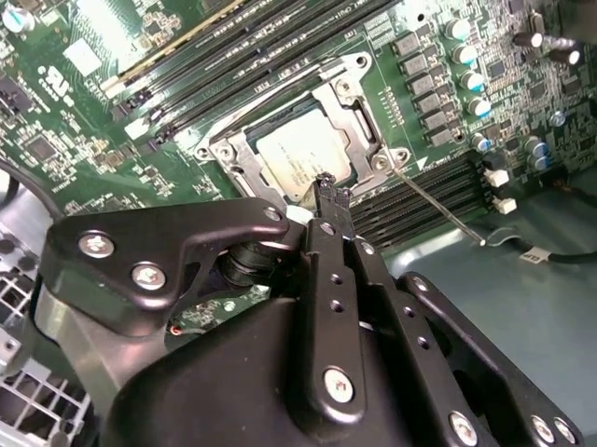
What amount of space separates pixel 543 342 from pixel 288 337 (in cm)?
14.0

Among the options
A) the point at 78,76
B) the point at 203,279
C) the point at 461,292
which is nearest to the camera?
the point at 203,279

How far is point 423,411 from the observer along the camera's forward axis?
2.70 inches

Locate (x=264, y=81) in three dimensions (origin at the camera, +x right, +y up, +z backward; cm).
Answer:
(-1.6, 6.8, -18.0)

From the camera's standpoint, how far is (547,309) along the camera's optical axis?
17.1cm

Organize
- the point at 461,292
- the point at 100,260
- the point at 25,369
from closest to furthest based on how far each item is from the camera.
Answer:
the point at 100,260 → the point at 461,292 → the point at 25,369

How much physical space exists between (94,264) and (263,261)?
5.5 cm

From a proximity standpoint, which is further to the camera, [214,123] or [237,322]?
[214,123]

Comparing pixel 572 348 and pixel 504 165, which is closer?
pixel 572 348

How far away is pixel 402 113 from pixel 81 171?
0.583ft

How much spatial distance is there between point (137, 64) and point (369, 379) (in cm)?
17.2

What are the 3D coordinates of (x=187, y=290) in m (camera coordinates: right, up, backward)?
(-0.029, -0.018, -0.096)

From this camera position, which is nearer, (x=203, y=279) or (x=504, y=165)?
(x=203, y=279)

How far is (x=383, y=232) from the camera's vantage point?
22.9 centimetres

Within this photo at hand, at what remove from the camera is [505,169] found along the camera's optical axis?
0.694 feet

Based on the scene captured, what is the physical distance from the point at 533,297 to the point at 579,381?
44 millimetres

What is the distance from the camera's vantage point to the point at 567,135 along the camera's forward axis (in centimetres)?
20.2

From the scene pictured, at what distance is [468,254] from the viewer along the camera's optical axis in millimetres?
219

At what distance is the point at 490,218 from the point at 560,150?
2.07 inches

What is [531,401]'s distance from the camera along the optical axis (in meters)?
0.087

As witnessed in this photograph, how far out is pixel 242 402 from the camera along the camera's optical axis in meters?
0.061

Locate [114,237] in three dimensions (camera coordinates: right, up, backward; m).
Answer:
(-0.038, -0.004, -0.076)

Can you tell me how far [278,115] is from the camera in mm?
188
